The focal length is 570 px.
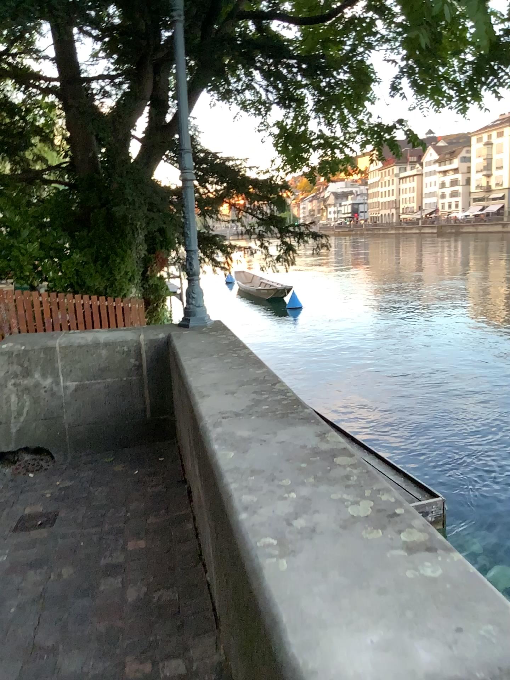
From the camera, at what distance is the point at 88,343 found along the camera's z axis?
3.84m

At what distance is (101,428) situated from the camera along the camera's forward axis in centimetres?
393

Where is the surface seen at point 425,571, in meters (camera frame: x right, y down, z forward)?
(0.33, 0.47, 1.11)

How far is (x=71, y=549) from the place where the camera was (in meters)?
2.63

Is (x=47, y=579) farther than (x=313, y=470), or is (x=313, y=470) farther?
(x=47, y=579)

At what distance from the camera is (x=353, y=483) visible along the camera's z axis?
4.93 ft

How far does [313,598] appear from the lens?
1.05 metres

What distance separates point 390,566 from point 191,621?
4.06 feet

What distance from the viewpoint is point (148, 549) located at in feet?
8.51

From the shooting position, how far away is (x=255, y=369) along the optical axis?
111 inches

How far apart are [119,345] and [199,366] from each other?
3.91 ft

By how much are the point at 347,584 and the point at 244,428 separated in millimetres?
943

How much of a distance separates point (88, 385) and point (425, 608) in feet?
10.5

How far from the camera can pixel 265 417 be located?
2092mm

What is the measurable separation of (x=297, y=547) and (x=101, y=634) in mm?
1216

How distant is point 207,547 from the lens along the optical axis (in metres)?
1.78

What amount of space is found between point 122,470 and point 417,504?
8.44ft

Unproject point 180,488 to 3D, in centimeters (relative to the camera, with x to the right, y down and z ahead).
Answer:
(-41, 88, 318)

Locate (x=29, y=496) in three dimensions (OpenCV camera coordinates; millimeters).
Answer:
(-1304, 953, 3283)
